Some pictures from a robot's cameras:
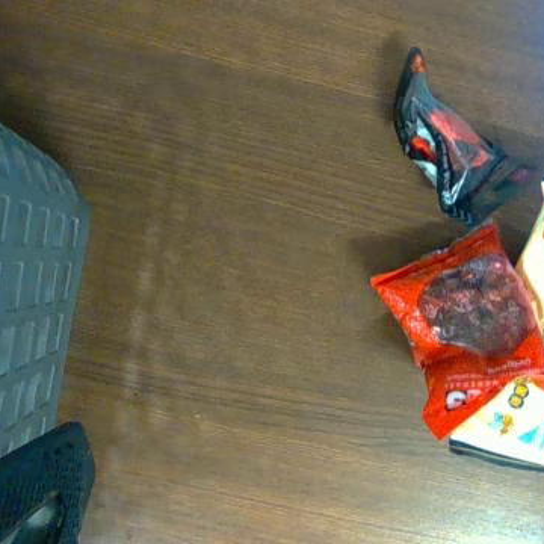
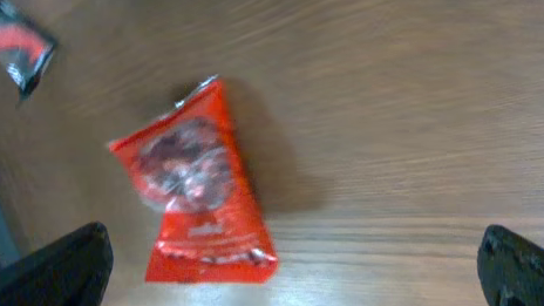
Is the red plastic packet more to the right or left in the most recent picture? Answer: Left.
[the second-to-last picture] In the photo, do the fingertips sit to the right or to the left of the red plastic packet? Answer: Left.
